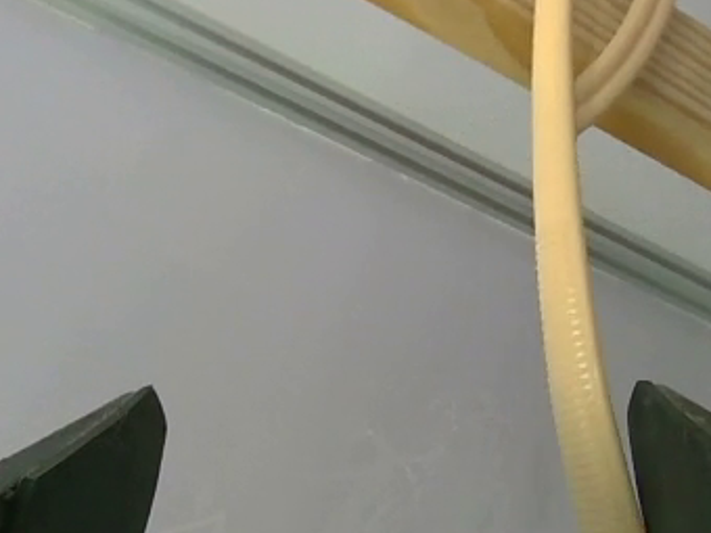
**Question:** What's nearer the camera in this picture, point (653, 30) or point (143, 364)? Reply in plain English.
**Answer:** Comparing how far point (653, 30) and point (143, 364) are from the camera, the nearer is point (653, 30).

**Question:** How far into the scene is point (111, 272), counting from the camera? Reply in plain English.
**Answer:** From where the picture was taken, point (111, 272) is about 518 mm away.

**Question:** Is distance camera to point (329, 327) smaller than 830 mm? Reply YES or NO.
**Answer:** YES.

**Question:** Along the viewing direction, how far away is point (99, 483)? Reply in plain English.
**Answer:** Point (99, 483) has a depth from the camera of 117 mm.

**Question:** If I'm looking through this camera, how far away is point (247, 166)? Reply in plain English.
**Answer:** Point (247, 166) has a depth from the camera of 599 mm.

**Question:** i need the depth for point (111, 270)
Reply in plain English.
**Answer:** The camera sees point (111, 270) at a depth of 519 mm.

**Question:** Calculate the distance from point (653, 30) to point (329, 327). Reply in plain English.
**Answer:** The segment joining point (653, 30) and point (329, 327) has a length of 401 mm.

